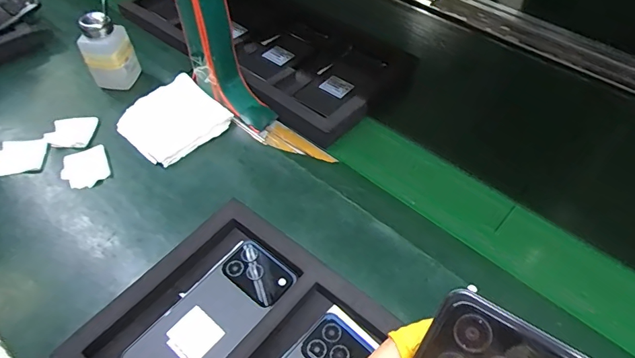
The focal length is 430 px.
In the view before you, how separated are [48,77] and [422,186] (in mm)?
566

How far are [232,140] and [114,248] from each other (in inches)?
7.74

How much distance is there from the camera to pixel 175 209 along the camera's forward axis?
49.6cm

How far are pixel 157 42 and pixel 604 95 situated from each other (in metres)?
0.76

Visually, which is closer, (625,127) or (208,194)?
(208,194)

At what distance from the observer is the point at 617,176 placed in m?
0.78

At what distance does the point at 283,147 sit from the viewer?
56.7 cm

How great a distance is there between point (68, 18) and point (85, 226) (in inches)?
16.24

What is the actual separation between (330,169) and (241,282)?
0.621ft

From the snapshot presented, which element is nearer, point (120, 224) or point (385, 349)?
point (385, 349)

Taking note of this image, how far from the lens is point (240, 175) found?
1.749 feet

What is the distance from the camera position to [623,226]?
0.78 metres

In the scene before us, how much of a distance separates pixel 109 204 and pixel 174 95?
0.18m

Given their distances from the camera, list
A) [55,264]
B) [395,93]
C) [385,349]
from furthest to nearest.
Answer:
1. [395,93]
2. [55,264]
3. [385,349]

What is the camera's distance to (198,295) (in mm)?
414

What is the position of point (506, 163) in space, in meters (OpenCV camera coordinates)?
(0.374, -0.030, 0.846)

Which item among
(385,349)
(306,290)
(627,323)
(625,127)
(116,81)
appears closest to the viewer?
(385,349)

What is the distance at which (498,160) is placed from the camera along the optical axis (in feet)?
2.78

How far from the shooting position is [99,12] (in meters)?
0.56

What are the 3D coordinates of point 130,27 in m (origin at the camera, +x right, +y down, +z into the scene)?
(-0.264, -0.214, 0.604)

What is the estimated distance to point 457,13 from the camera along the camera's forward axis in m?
0.77

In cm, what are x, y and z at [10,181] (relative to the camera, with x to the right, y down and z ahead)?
(-36.8, 0.3, 51.2)
